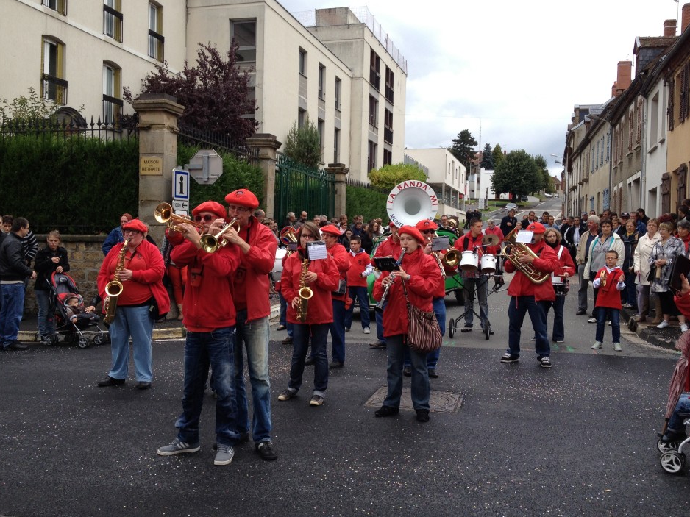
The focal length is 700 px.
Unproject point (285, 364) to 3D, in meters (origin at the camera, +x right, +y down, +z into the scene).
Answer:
(-0.76, 1.35, 8.86)

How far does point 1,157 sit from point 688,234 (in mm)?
12391

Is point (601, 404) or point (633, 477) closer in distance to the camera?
point (633, 477)

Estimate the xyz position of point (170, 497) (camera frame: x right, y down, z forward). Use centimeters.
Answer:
(-112, 153, 446)

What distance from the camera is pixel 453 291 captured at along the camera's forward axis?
53.3 feet

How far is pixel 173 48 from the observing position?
89.3 ft

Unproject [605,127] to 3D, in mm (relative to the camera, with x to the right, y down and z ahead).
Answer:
(13268, -6664, 35705)

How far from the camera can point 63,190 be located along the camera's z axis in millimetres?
13243

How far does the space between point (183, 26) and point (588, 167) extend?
28114mm

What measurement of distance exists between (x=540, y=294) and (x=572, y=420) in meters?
2.84

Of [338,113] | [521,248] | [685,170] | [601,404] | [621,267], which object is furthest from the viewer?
[338,113]

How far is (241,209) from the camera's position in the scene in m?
5.14

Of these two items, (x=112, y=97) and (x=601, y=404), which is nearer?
(x=601, y=404)

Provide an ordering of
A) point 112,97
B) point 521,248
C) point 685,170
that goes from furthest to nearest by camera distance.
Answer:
point 112,97 → point 685,170 → point 521,248

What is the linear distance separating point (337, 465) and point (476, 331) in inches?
279

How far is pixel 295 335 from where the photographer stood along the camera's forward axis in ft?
23.2

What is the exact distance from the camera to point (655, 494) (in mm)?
4588

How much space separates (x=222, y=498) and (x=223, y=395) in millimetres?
881

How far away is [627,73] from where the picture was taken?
123ft

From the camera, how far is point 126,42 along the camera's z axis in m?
23.8

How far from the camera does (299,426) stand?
19.9ft

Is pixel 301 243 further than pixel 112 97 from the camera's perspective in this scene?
No

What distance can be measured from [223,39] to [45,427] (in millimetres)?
24107
